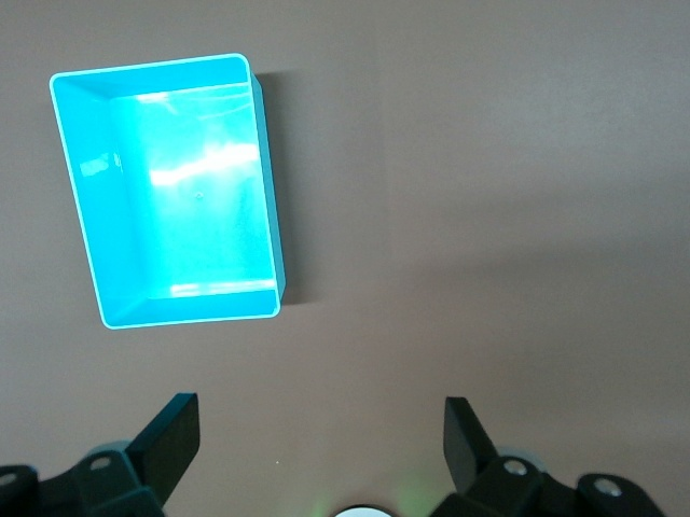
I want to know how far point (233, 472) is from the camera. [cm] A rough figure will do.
71 cm
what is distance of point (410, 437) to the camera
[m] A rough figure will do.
0.68 m
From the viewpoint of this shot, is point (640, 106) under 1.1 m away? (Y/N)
Y
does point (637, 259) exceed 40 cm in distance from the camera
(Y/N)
Y
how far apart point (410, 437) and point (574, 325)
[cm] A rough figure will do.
31 cm
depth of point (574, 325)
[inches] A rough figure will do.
25 in
